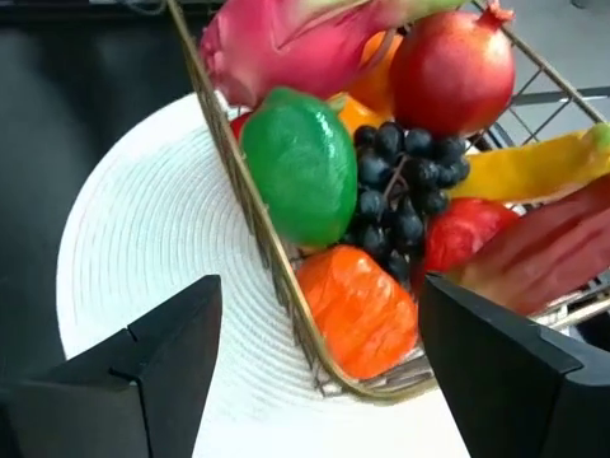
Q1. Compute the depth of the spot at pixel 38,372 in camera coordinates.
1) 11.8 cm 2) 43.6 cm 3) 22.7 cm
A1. 3)

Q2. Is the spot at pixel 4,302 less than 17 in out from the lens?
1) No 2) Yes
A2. 2)

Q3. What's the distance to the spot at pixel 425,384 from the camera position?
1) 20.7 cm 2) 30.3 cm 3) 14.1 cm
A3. 3)

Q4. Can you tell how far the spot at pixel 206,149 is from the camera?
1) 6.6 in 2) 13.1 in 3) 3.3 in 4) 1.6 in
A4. 2)

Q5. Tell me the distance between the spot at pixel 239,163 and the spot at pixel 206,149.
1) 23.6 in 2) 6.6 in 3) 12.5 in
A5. 2)

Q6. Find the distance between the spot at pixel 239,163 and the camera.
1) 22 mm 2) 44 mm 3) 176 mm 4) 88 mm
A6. 3)

